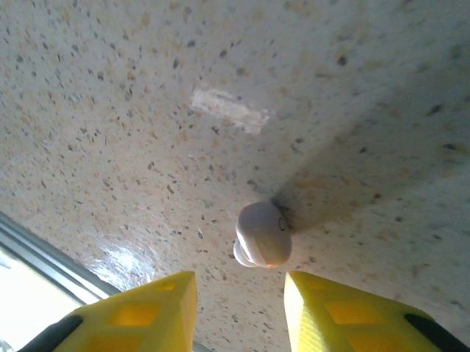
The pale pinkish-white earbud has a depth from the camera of 0.08 m.
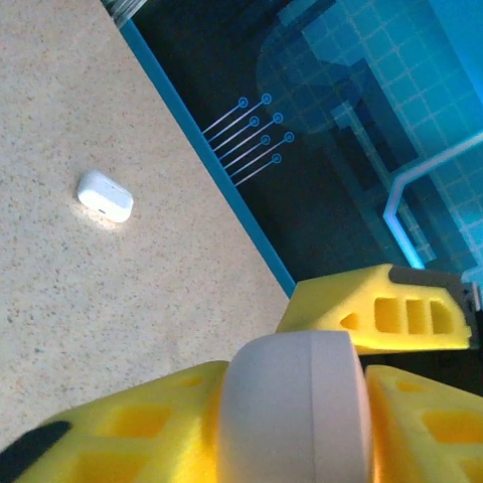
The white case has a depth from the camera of 0.41 m.
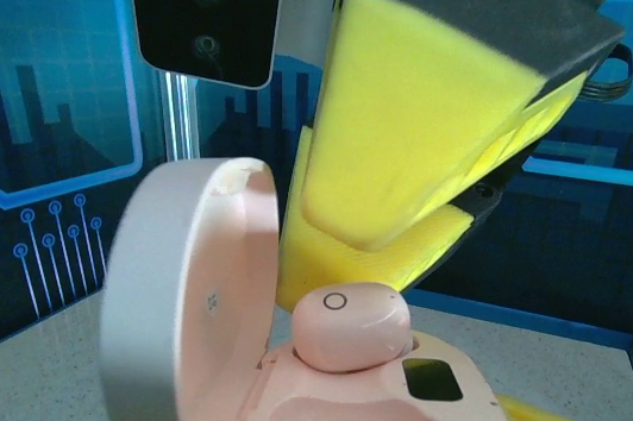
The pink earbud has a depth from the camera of 0.08 m.
